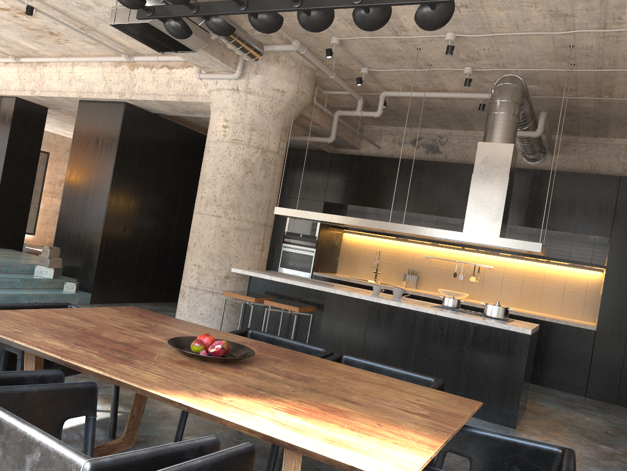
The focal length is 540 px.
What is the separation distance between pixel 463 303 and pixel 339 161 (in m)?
3.12

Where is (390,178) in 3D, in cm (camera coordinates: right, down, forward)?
(126, -92, 882)

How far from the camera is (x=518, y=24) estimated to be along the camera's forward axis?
5177 mm

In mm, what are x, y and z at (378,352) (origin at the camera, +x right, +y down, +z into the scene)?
(688, 1249, 5784)

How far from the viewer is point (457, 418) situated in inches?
91.9

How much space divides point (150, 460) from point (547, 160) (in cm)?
854

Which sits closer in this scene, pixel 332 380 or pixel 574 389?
pixel 332 380

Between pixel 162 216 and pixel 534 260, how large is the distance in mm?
6093

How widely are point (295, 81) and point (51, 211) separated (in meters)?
12.8

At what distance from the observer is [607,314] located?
727cm

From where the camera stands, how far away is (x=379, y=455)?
1.74 m

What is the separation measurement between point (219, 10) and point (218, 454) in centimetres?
220

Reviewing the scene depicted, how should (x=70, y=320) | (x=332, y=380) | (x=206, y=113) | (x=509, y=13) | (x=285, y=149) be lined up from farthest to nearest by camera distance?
(x=206, y=113) → (x=285, y=149) → (x=509, y=13) → (x=70, y=320) → (x=332, y=380)

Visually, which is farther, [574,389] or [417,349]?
[574,389]

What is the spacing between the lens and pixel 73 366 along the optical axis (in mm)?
2209

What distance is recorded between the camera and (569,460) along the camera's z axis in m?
2.09

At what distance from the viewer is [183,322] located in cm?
352

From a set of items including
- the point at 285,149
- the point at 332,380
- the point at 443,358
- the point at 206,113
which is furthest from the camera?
the point at 206,113

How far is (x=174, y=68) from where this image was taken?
7463mm

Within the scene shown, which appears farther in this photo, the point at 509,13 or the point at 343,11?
the point at 343,11

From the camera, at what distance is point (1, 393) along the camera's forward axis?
1846 mm

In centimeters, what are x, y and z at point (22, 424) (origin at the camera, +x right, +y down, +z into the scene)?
(-84, 54, 157)

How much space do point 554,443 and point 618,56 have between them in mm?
3839
